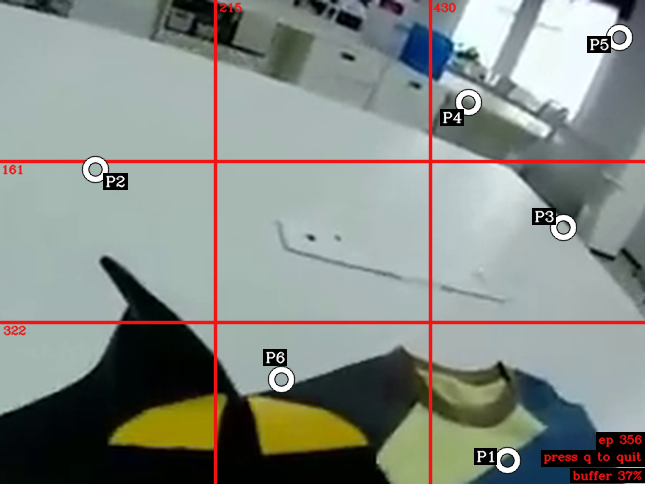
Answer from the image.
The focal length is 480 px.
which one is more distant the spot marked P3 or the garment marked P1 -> The spot marked P3.
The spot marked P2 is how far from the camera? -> The spot marked P2 sits about 41 cm away.
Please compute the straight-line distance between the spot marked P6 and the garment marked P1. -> It comes to 19 cm.
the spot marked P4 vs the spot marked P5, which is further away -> Probably the spot marked P5.
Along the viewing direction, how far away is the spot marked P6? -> I'd estimate 30 cm.
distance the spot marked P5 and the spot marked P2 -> Just about 502 cm.
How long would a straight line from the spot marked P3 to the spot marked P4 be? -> About 182 cm, straight-line.
